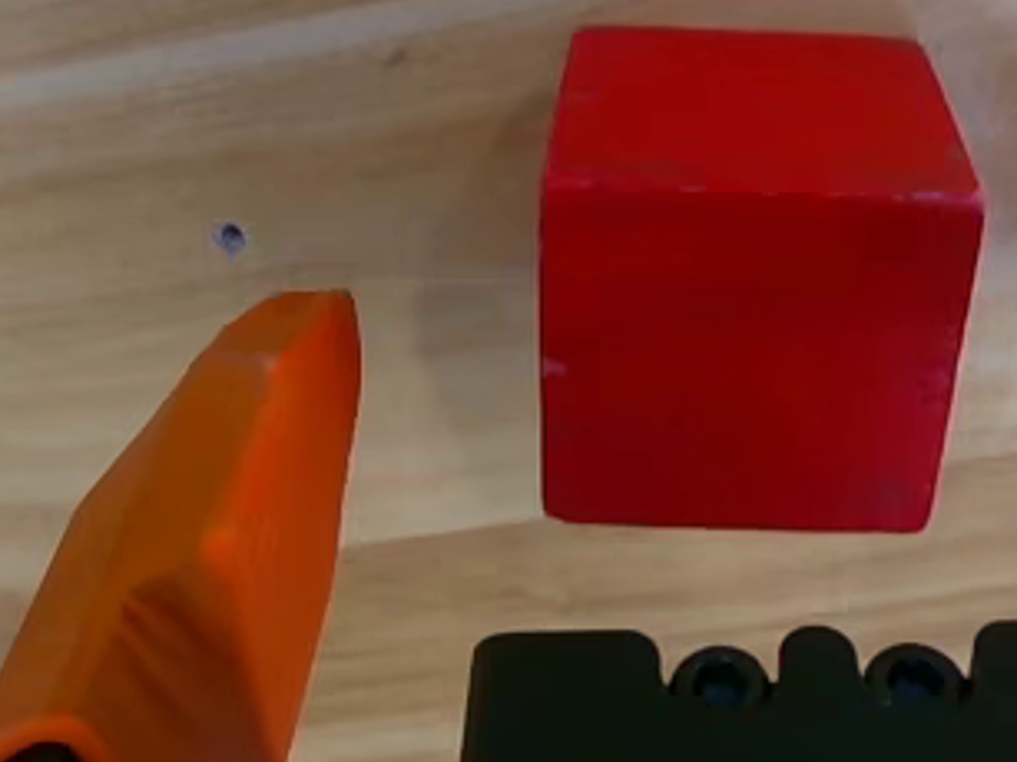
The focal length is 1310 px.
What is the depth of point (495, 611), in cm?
19.5
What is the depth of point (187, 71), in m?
0.154
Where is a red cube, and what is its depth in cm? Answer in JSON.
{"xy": [756, 279], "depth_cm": 11.8}
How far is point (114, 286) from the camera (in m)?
0.170
